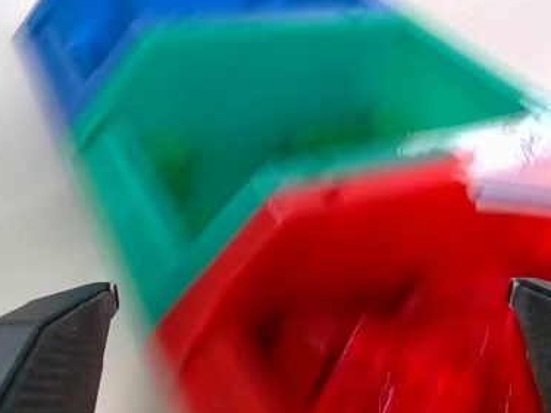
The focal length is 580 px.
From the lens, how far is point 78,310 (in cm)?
8.2

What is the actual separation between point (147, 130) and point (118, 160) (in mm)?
33

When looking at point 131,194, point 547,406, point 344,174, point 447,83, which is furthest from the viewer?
point 447,83

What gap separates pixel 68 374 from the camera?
7.8 centimetres

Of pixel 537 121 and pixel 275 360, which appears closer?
pixel 275 360

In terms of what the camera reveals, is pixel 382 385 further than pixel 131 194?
No

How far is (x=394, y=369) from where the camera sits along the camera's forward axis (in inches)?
5.64

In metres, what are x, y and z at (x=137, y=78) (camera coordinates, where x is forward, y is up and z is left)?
(0.244, 0.052, 0.056)

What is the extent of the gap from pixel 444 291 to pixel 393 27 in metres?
0.153

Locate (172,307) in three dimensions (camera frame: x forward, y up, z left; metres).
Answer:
(0.180, -0.032, 0.032)

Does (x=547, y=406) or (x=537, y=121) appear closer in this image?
(x=547, y=406)

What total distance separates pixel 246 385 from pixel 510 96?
16.7 cm

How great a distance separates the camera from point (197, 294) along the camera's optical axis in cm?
17.3

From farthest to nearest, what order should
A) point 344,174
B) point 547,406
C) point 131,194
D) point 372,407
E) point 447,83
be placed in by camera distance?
point 447,83
point 131,194
point 344,174
point 372,407
point 547,406

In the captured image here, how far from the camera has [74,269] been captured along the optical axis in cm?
24.2

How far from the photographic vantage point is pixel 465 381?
0.139 m

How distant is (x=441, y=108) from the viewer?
27.7 centimetres

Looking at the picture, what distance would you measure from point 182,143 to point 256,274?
0.389ft

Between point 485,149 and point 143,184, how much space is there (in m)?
0.122

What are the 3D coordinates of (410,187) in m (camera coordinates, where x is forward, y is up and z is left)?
(0.179, 0.006, -0.041)

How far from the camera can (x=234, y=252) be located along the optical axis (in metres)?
0.168

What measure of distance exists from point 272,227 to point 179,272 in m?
0.039

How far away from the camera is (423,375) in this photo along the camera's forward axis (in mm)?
141
